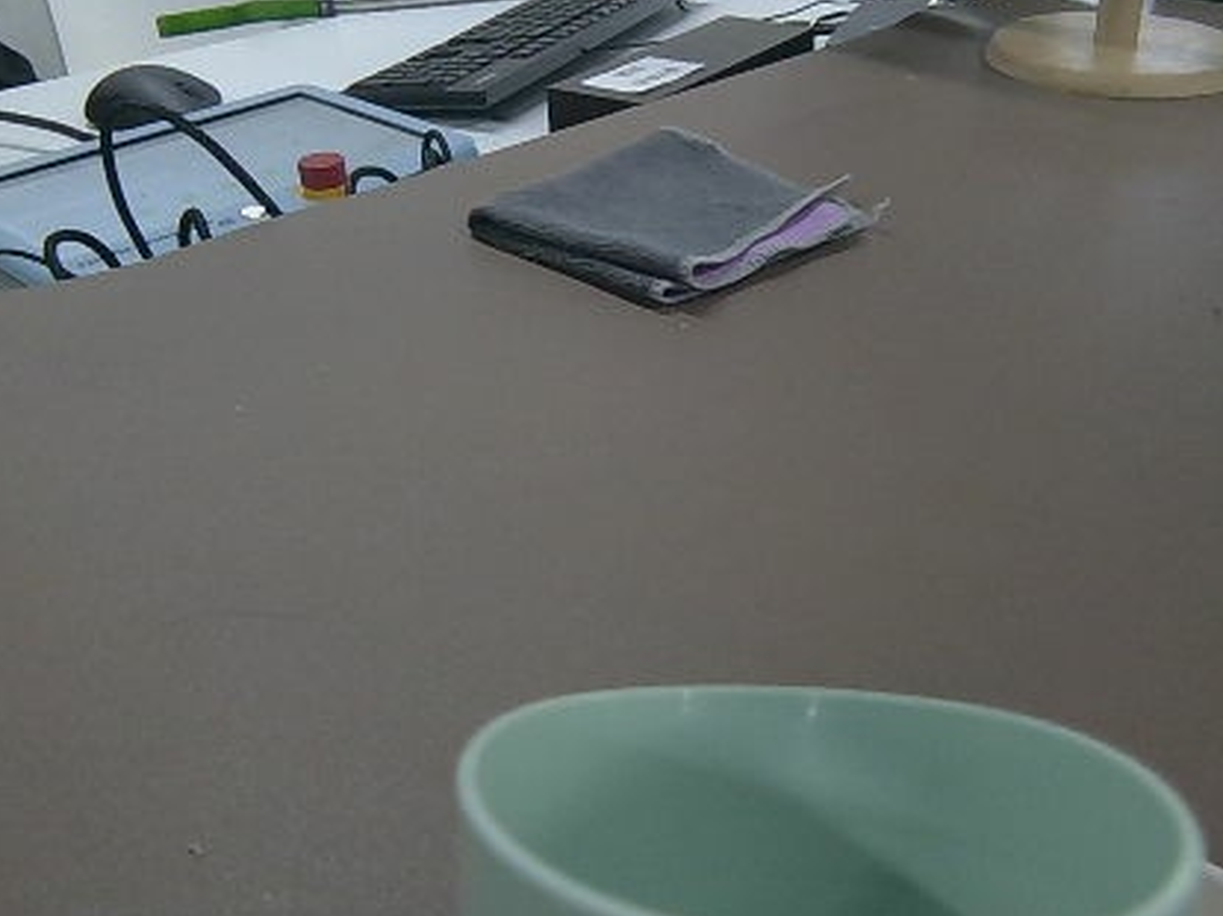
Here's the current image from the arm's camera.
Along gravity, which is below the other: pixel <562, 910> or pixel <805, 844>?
Pixel <805, 844>.

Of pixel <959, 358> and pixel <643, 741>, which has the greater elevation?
Pixel <643, 741>.

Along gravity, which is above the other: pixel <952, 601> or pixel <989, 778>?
Pixel <989, 778>.

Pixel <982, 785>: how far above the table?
~0.089 metres.

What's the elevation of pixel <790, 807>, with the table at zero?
~0.089 metres.

